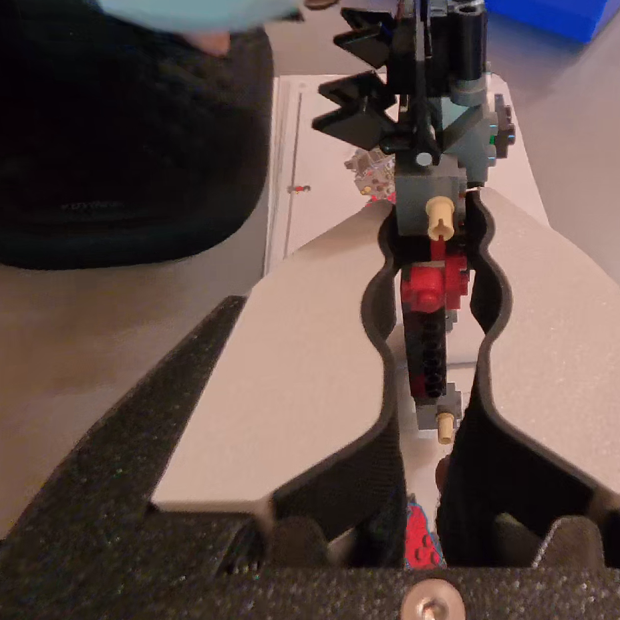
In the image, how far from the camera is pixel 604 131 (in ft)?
0.857

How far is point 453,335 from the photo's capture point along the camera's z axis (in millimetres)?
209

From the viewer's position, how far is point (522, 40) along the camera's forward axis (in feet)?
1.017

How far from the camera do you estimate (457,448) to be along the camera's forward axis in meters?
0.184

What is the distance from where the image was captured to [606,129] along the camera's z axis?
26.3 centimetres

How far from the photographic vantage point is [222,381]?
0.280 ft

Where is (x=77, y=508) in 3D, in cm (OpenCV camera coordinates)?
(-2.5, 2.2, 7.4)

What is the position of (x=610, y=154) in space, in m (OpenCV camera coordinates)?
(0.162, -0.083, 0.252)

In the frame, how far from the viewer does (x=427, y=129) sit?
98 mm

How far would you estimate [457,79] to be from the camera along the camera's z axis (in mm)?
98

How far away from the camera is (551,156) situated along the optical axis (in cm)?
25.7

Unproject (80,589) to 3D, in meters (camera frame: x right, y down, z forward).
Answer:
(-0.021, 0.028, 0.067)
